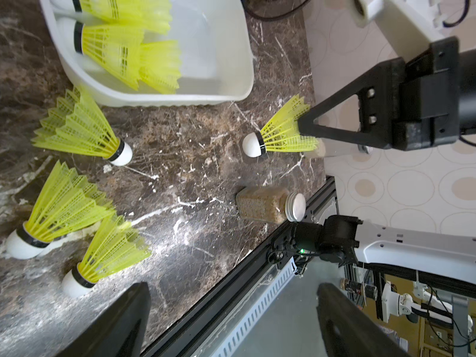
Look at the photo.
Q: What's the range from the camera to the spice jar near (268, 204) (centimetres)? Format: JSON
A: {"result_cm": 32}
Q: Across and up/down, how far is the white storage box near (208, 24) from where the TCP is pointing (centimetres)? Format: JSON Use signs: + is left and up.
A: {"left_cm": 4, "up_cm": 15}
Q: Measure the sideways offset of the spice jar near (268, 204) from the jaws. Answer in centimetres. Format: JSON Positive means left.
A: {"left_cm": -6}
Q: If you want to line up with the shuttlecock near (116, 250), is it a left or a right move? Format: JSON
A: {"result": "left"}
Q: Suppose you drive the end effector forward by 20 cm. Would you still come up short of the shuttlecock near (116, 250)? Format: JSON
A: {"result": false}
Q: How much further along its pointing direction must the tool tip go to reach the level of the white storage box near (208, 24) (centimetres)? Format: JSON
A: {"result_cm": 34}
